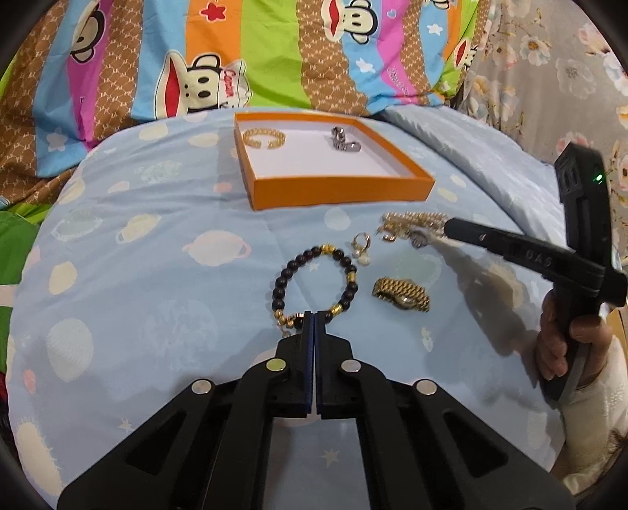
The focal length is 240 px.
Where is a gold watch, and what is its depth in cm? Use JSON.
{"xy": [400, 300], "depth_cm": 16.0}
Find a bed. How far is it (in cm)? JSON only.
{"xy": [137, 314], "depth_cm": 12.2}
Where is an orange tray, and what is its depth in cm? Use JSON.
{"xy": [338, 188], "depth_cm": 21.1}
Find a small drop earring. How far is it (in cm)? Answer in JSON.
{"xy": [361, 247], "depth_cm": 19.3}
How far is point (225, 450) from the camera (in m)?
0.040
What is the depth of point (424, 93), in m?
0.637
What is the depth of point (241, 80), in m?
0.415
